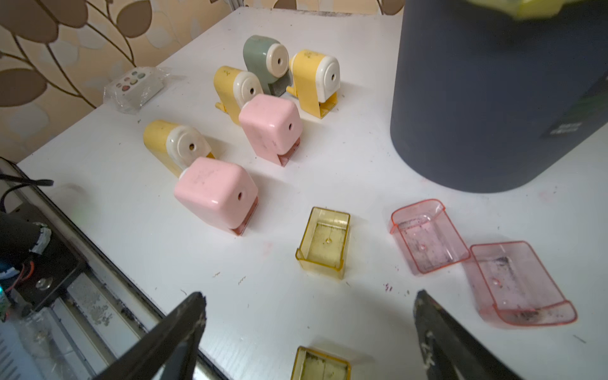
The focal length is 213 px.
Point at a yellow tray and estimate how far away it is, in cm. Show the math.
Position in the image: (320, 365)
Endpoints: (295, 363), (349, 363)
Span in pixels = 349 - 295 = 54 px
Real span ≈ 4.8 cm
Depth = focal length * real span / span in pixels = 213 * 4.8 / 54 = 18.9 cm
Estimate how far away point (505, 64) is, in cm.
14.2
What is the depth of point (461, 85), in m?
0.17
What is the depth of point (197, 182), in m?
0.23
